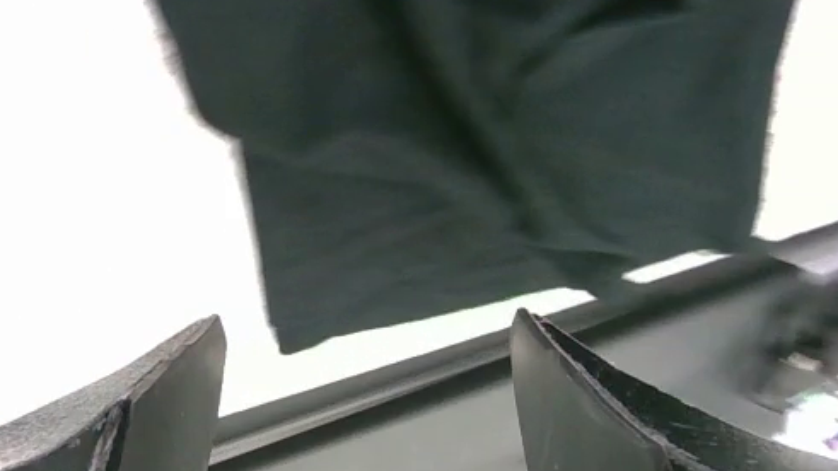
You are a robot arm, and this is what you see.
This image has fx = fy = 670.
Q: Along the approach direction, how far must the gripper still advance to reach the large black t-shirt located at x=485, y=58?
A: I'd say 11.2 cm.
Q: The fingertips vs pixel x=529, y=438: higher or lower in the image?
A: In the image, the fingertips appear higher than pixel x=529, y=438.
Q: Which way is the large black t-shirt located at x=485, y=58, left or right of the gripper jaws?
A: right
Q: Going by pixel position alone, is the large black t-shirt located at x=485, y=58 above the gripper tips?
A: Yes.
